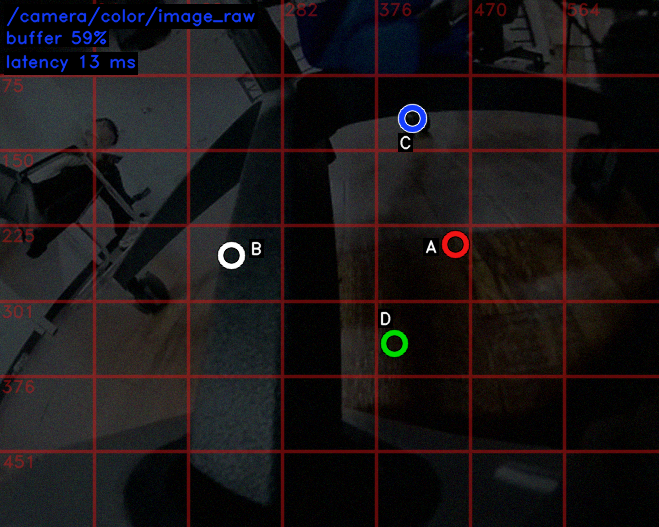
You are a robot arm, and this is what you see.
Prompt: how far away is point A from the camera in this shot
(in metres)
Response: 0.204

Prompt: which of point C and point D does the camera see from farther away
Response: point C

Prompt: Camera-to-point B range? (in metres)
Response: 0.086

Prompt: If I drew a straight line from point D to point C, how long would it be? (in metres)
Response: 0.469

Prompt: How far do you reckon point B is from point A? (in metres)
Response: 0.192

